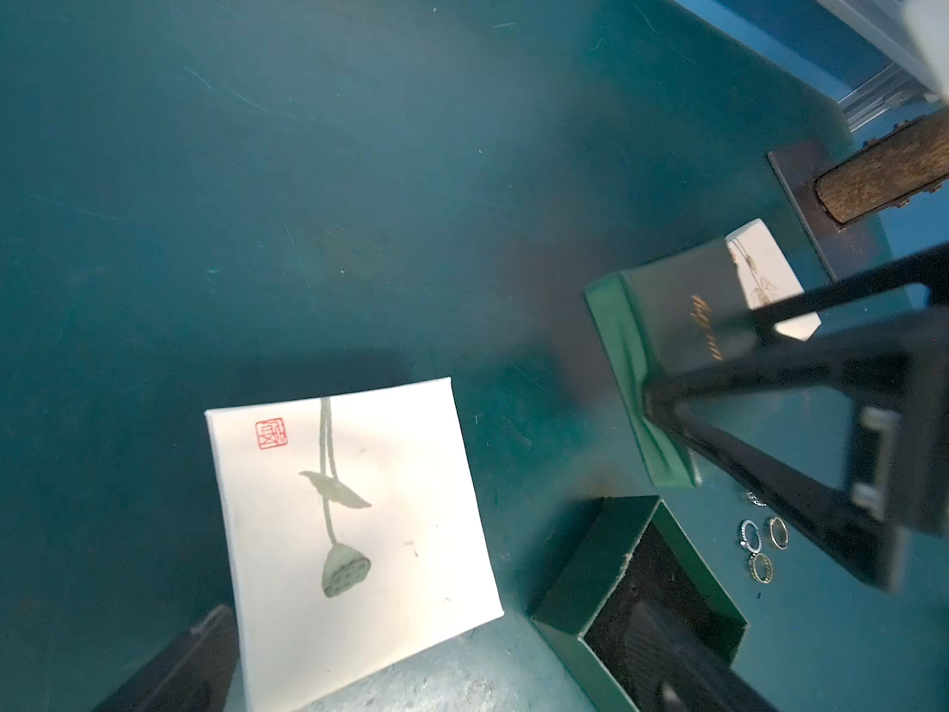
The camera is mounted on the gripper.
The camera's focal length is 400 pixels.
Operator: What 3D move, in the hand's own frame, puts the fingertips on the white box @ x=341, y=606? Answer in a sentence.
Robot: I'd say 29 millimeters to the left, 28 millimeters down and 18 millimeters forward.
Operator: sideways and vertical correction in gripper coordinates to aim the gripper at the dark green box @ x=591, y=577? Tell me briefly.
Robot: You'd move 72 millimeters to the right and 71 millimeters down.
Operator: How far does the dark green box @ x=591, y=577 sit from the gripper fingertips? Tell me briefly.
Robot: Roughly 118 millimeters.
